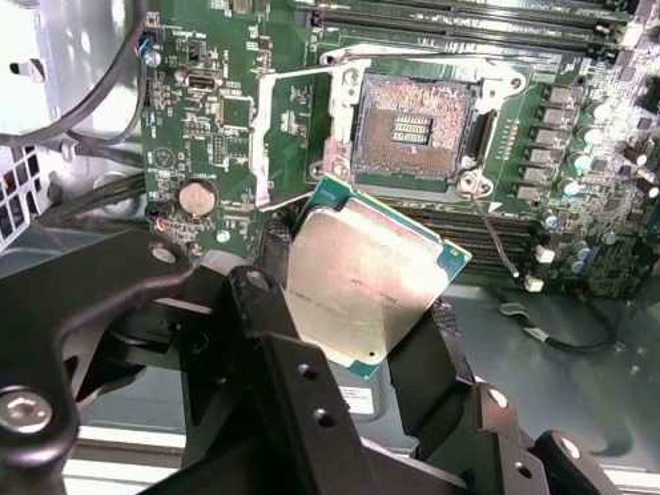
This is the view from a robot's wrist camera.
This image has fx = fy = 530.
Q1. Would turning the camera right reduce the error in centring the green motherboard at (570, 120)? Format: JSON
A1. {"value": "yes"}

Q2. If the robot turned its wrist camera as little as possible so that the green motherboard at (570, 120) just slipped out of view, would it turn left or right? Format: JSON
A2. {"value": "left"}

